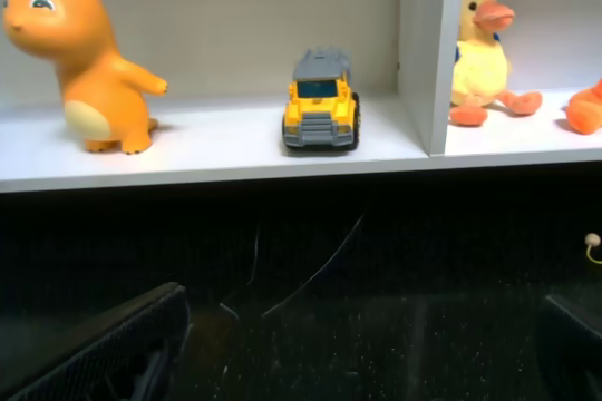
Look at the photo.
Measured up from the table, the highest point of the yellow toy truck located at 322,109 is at 6 in.
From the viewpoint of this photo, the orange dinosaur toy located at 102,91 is 12 in away.
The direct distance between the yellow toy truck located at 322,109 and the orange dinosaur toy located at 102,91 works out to 7 in.
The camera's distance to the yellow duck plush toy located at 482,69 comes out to 13 in.
